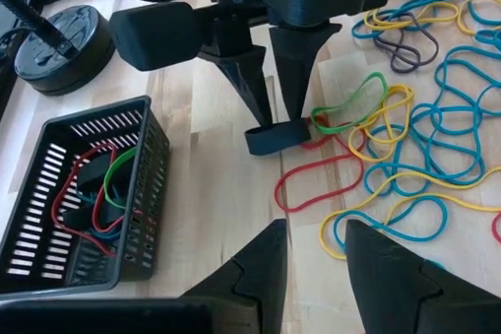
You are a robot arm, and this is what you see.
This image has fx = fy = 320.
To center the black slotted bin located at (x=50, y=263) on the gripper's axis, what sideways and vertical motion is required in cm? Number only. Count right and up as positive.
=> [-20.7, -10.0]
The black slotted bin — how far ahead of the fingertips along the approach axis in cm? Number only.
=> 12.3
